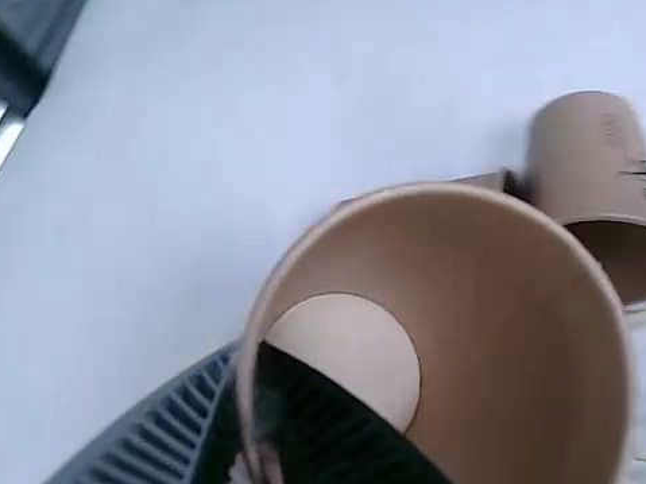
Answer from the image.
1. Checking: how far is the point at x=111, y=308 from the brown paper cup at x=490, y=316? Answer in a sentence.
That's roughly 292 mm.
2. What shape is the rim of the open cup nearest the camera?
Round
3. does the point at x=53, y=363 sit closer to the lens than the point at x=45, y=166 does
Yep.
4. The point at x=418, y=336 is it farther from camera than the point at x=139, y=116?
Nope.
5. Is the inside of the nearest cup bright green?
No, the inside of the nearest cup is brown.
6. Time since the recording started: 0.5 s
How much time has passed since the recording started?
0.5 seconds have passed since the recording started.
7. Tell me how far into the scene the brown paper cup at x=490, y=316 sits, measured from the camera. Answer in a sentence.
The brown paper cup at x=490, y=316 sits about 168 mm away.
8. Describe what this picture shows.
A gripper with dark ribbed fingers is at an open brown cup, with another brown cup lying nearby on a pale surface.
